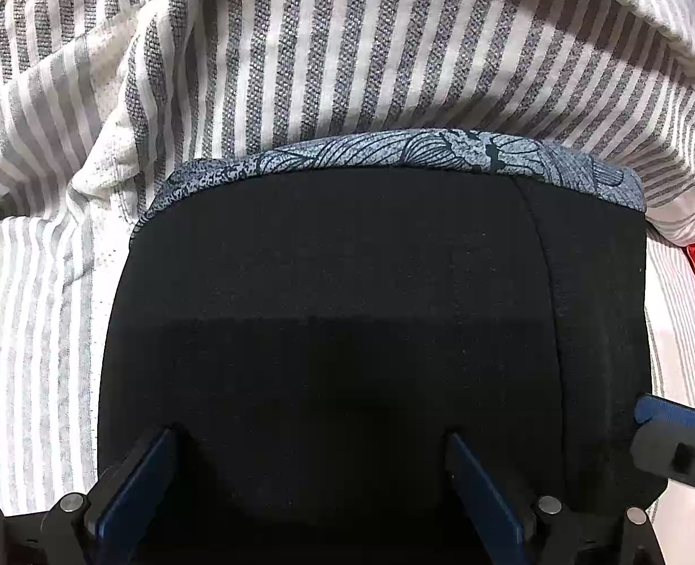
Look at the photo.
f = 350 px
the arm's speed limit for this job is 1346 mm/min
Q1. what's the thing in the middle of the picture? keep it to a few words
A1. a folded black garment

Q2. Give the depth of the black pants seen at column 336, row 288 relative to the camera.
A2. Around 11.7 cm.

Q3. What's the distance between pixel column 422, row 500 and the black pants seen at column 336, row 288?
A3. Around 7.7 cm.

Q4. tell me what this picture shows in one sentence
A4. a folded black piece of clothing with a patterned grey-blue edge lies on striped fabric, with dark gripper fingers with blue pads along the bottom.

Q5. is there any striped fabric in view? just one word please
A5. yes

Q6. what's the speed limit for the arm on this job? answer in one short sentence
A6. the arm's speed limit is 1346 mm/min.

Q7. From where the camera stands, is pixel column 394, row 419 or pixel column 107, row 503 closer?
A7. Pixel column 107, row 503.

